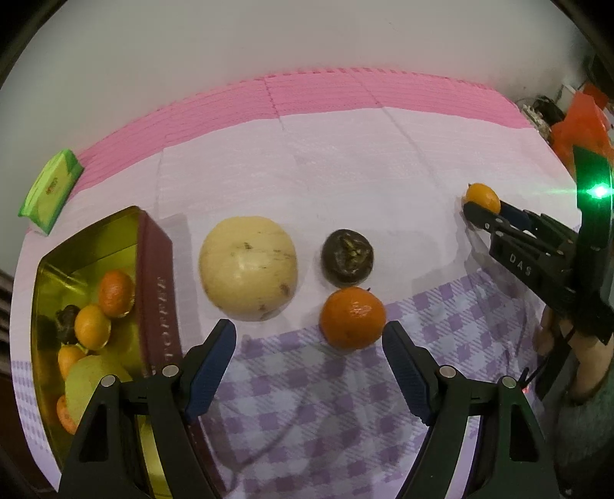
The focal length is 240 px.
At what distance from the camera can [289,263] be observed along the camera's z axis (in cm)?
13.8

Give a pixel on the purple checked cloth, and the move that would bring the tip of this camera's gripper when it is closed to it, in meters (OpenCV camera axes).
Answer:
(307, 430), offset (0.000, 0.074, -0.009)

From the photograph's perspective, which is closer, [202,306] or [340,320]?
[340,320]

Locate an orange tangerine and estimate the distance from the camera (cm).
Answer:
(353,318), 12.3 cm

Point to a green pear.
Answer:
(92, 380)

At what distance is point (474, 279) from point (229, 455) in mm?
233

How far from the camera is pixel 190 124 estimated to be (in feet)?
0.830

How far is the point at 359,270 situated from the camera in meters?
0.152

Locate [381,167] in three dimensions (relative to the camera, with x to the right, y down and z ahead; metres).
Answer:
(0.073, -0.091, 0.212)

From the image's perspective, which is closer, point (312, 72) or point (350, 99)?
point (350, 99)

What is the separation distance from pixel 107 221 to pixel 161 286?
0.078 meters

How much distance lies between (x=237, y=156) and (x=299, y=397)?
22.2cm

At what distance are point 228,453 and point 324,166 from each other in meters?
0.252

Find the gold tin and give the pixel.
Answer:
(50, 265)

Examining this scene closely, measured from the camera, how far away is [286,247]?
13.9cm

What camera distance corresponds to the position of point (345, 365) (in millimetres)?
141

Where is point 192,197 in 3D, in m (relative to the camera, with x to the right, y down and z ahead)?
(-0.109, -0.059, 0.198)

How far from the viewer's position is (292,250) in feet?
0.473

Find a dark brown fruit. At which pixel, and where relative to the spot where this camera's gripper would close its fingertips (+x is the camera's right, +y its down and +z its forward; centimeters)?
(347, 258), offset (2.6, -3.5, 2.1)

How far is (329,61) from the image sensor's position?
29.9 centimetres

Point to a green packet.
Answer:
(51,192)

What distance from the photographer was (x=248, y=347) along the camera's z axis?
145 millimetres

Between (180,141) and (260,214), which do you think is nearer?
(260,214)
